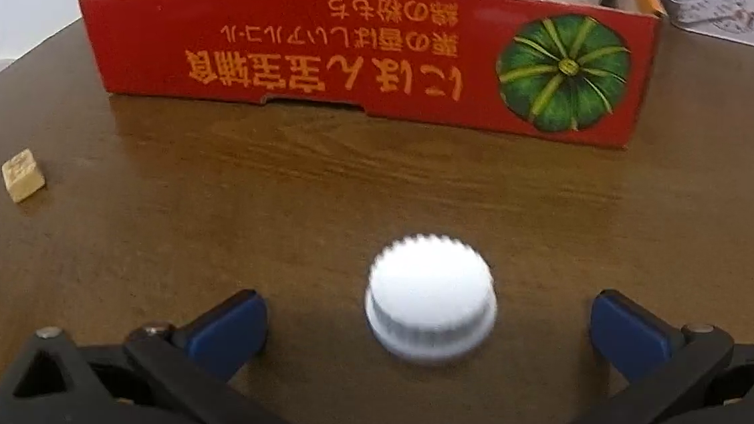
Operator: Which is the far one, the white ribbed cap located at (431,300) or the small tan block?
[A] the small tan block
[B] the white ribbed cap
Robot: [A]
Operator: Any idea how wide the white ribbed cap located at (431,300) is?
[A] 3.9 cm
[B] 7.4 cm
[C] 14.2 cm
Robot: [A]
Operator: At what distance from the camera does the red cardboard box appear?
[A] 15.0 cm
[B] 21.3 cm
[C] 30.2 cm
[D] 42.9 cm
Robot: [B]
